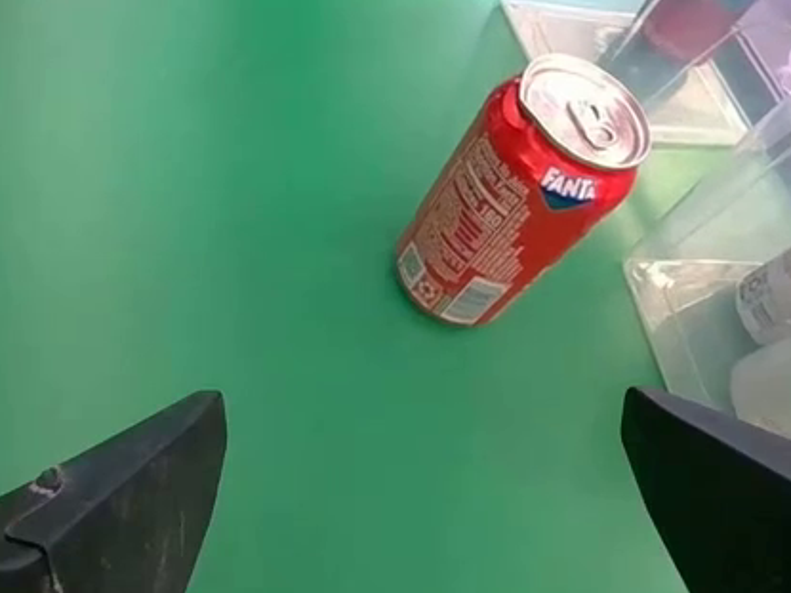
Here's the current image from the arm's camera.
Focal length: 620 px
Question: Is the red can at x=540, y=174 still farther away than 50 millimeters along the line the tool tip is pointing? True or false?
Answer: true

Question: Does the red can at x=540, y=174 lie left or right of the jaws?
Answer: I'd say right.

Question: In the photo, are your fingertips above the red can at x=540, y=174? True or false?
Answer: False.

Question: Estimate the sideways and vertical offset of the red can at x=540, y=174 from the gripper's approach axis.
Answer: It's 45 millimeters right and 28 millimeters up.

